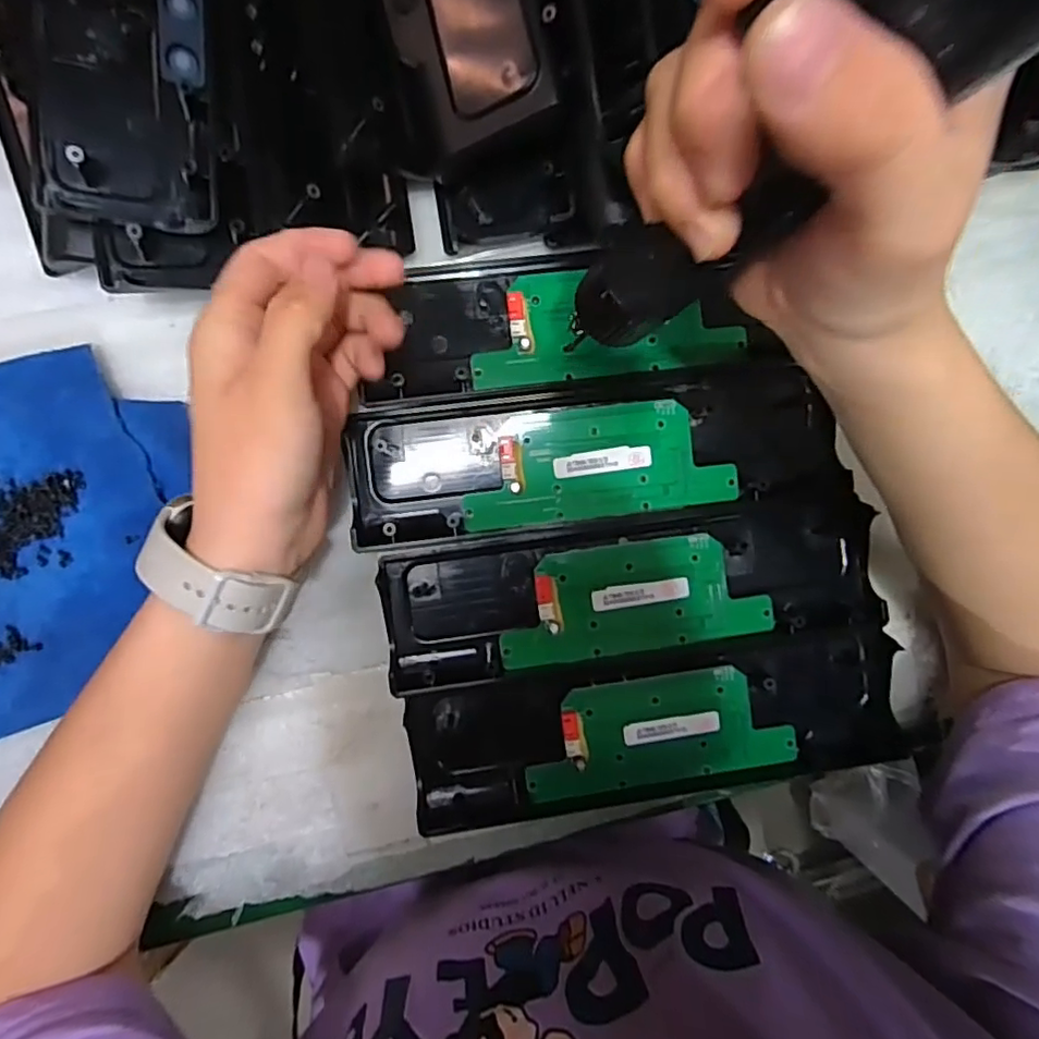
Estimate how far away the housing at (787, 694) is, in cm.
32.5
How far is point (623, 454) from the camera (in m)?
0.307
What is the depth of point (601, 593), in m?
0.314
